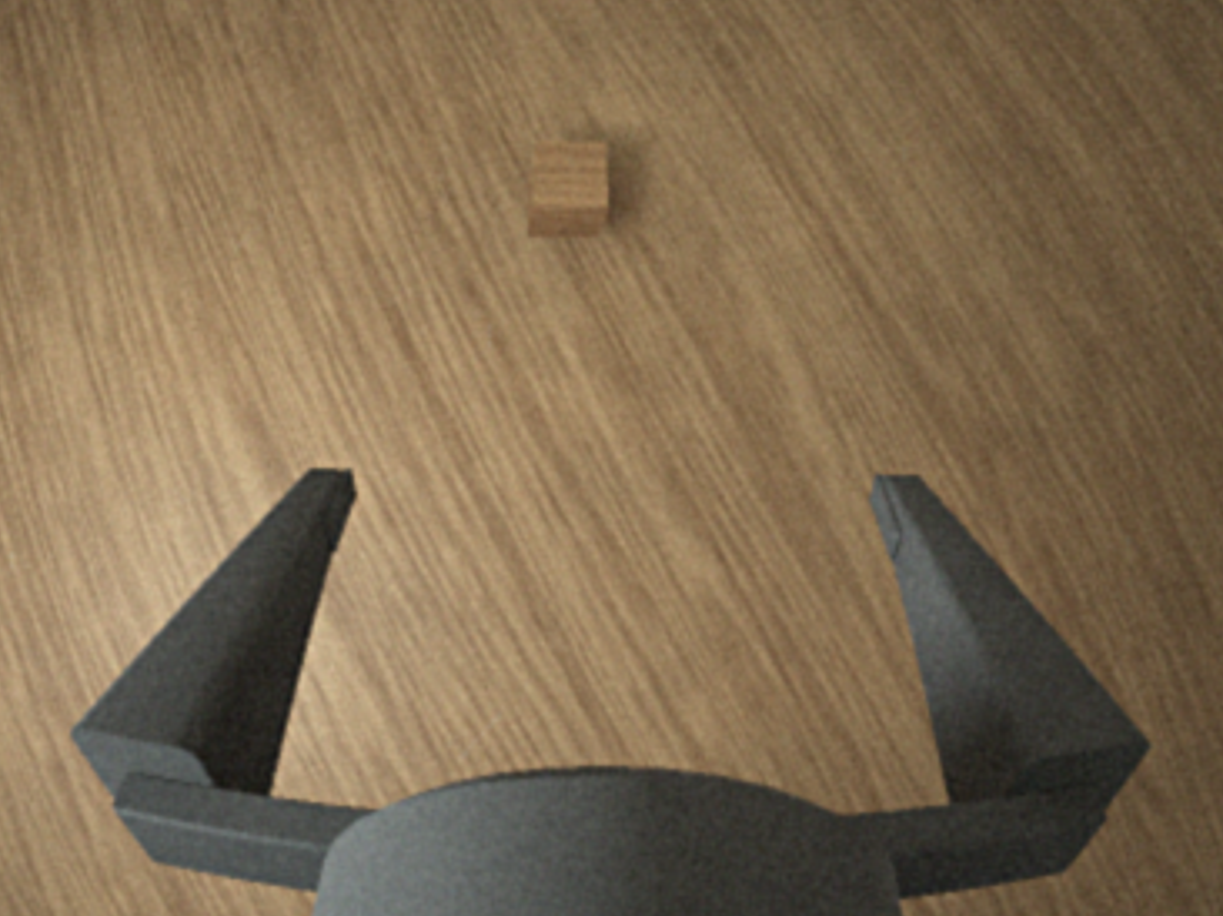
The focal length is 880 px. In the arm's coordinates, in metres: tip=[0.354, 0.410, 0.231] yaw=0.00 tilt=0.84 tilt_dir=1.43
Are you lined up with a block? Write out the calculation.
Block: at (566, 188)
Where the gripper would land, going straight down: (529, 565)
Offset right in the picture ~ 0.008 m
Offset up in the picture ~ 0.156 m
Picture right, in the arm's axes = (cos(yaw), sin(yaw)) = (cos(0.00), sin(0.00)) = (1.000, 0.000)
Picture up, in the arm's axes = (-sin(yaw), cos(yaw)) = (0.000, 1.000)
Move = offset right * picture right + offset up * picture up = 0.008 * (1.000, 0.000) + 0.156 * (0.000, 1.000) = (0.008, 0.156) m
Target = tip + move = (0.354, 0.410) + (0.008, 0.156) = (0.362, 0.566) m
Distance to move = sqrt(0.008**2 + 0.156**2) = 0.156 m
Lined up (within 0.02 m)? 0.156 >= 0.02, so no
